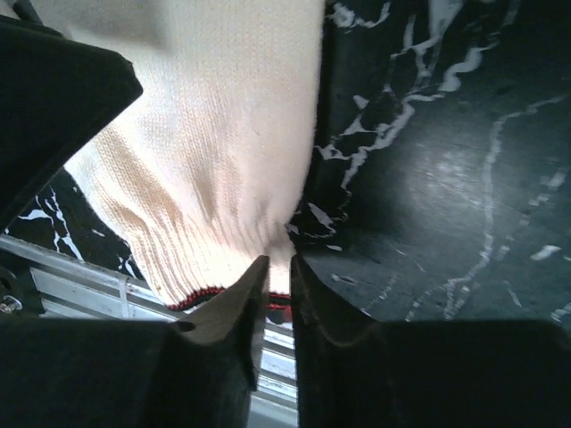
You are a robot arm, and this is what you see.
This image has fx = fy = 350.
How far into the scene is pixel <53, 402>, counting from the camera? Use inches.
About 1.1 inches.
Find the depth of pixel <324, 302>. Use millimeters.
Depth: 91 millimeters.
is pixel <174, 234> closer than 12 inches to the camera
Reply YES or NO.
YES
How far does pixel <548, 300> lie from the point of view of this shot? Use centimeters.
Pixel <548, 300> sits about 13.8 centimeters away.
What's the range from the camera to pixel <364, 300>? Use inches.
I'd estimate 6.4 inches.
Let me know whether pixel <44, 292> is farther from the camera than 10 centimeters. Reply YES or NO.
YES
